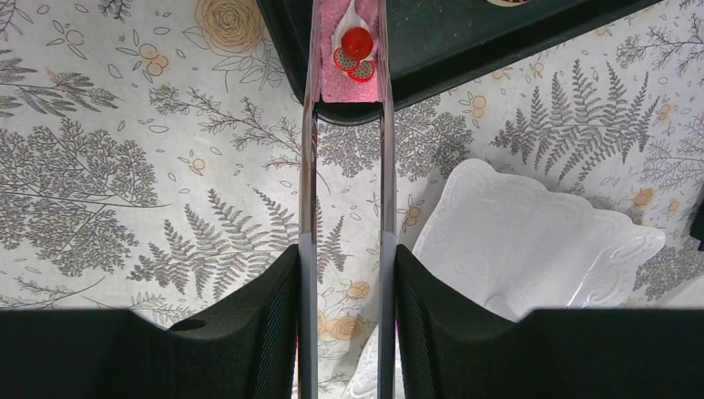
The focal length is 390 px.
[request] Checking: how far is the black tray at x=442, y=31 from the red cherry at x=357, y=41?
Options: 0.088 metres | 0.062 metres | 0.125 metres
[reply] 0.125 metres
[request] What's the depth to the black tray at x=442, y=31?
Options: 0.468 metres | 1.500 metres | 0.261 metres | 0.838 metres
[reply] 0.261 metres
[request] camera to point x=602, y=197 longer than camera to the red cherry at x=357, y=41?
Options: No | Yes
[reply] Yes
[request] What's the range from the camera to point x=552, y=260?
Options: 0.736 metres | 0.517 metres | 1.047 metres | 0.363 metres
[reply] 0.363 metres
